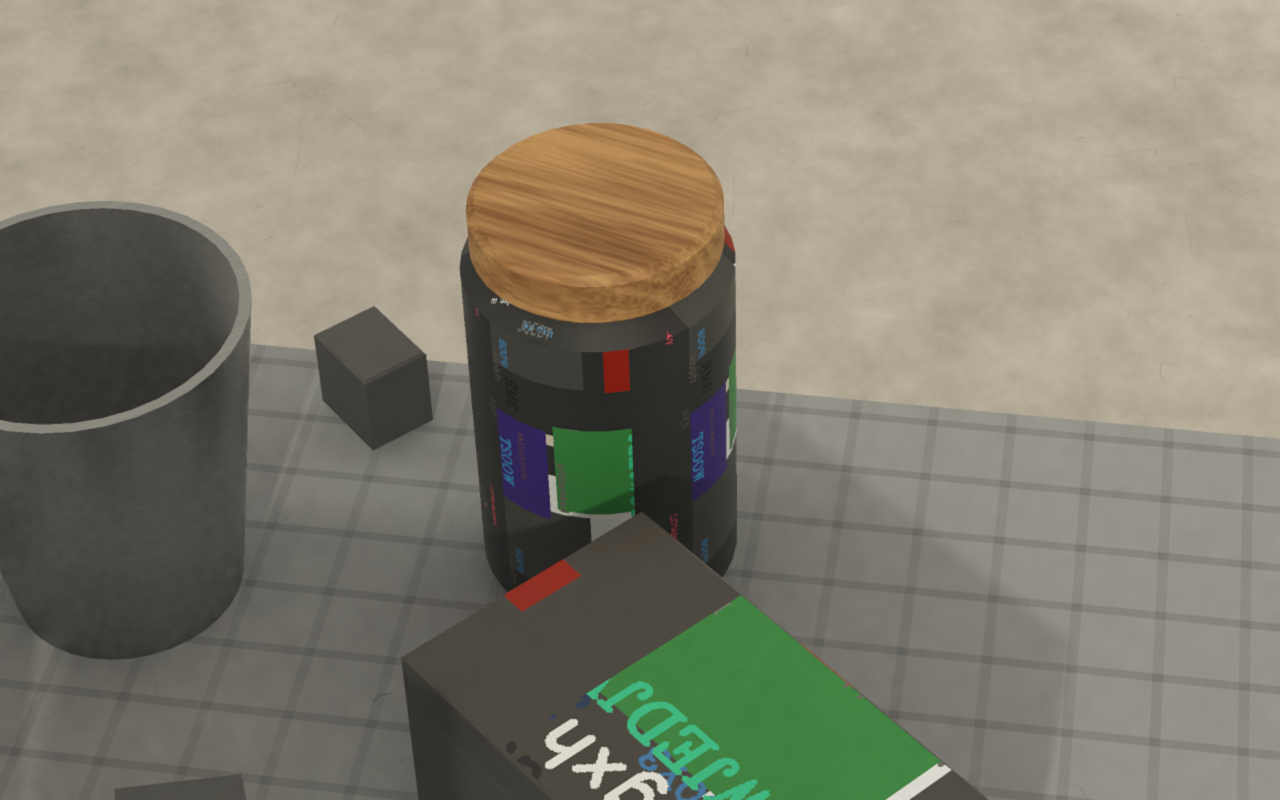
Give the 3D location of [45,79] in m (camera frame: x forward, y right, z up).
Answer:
(2.014, -0.416, 0.224)

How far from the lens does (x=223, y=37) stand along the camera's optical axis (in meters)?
2.046

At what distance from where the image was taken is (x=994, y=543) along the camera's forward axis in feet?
2.542

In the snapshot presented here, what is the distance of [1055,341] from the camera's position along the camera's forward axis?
178.4cm

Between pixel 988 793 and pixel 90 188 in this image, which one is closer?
pixel 988 793

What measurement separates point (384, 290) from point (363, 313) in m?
1.031

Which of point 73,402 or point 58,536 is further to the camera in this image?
point 73,402

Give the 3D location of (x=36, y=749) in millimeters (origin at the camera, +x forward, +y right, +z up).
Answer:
(730, -153, -89)

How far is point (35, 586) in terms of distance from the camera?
0.734 m

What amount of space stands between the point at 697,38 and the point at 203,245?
1.323 metres

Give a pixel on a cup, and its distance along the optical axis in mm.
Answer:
(144,479), 700 mm

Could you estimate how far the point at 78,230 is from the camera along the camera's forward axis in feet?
2.441

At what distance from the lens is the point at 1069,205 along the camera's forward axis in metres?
1.882

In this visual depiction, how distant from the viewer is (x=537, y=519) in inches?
28.63

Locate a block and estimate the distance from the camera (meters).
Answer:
(373, 377), 0.791 meters

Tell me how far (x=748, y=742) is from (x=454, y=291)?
48.21 inches

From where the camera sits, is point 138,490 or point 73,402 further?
point 73,402

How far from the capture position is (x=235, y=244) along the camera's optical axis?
73.81 inches
